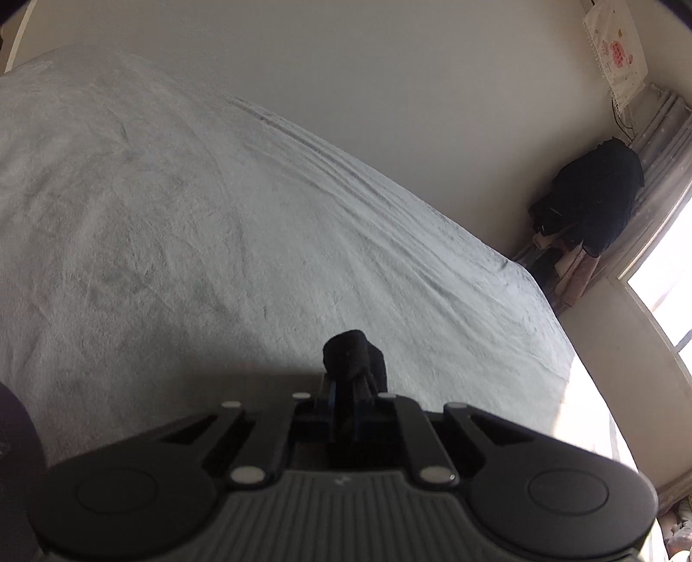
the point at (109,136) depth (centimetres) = 22.6
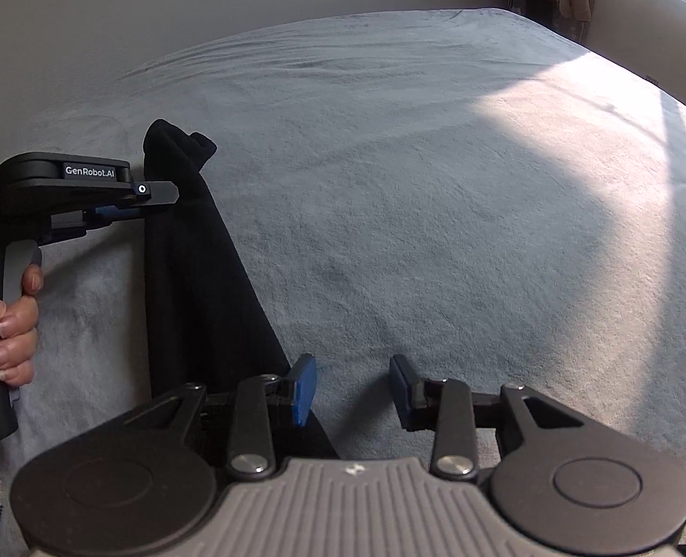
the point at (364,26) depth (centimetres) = 69.1
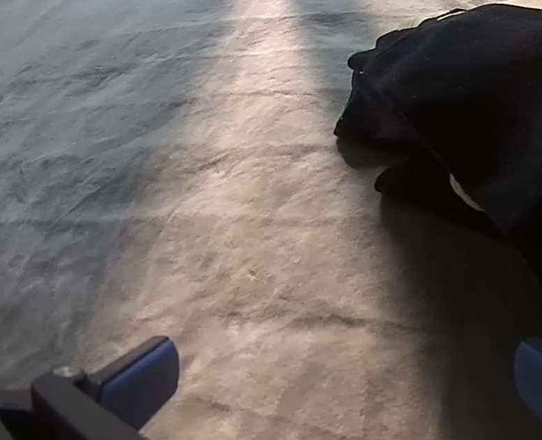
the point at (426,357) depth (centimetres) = 20.7
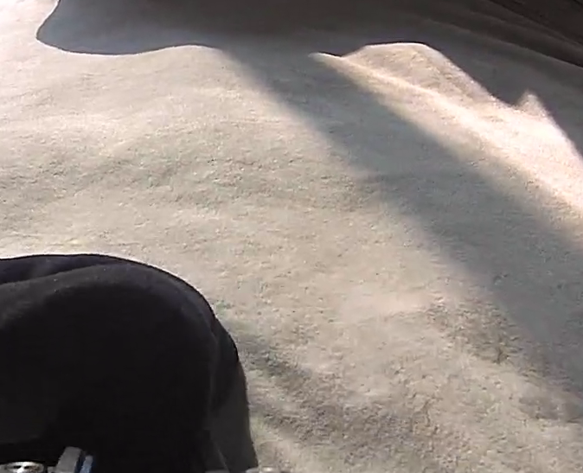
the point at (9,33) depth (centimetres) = 52.5
